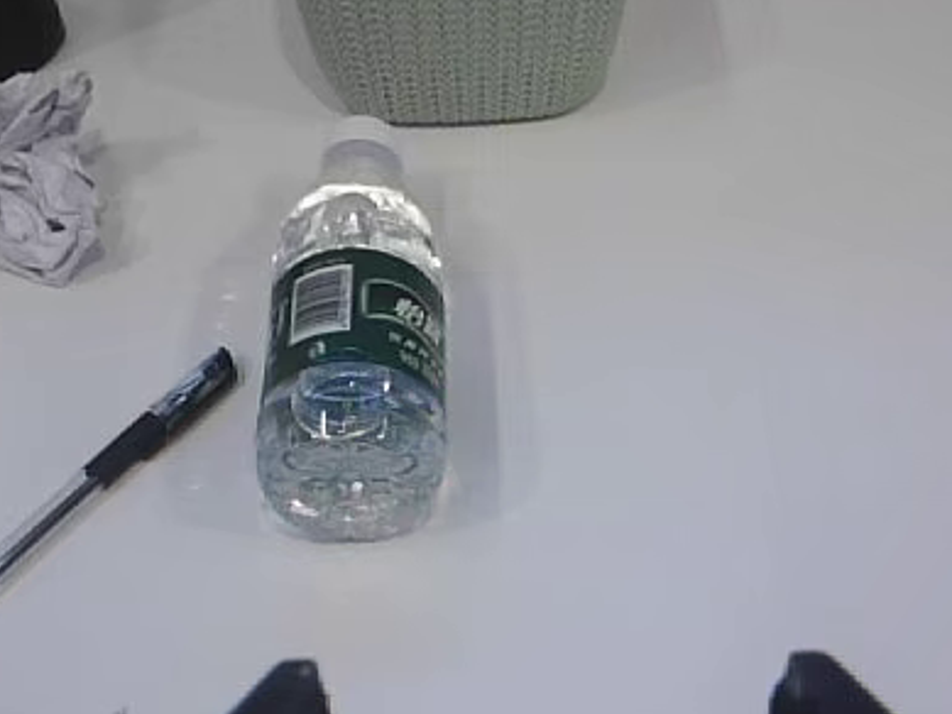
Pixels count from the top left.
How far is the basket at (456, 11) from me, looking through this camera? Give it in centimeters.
Roughly 48.6 centimeters.
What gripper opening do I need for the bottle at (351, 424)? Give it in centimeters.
About 5.7 centimeters.
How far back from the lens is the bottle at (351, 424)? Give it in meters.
The bottle at (351, 424) sits about 0.367 meters away.
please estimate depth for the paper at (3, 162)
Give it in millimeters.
Depth: 468 millimeters.
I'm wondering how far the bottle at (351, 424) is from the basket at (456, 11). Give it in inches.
8.2 inches
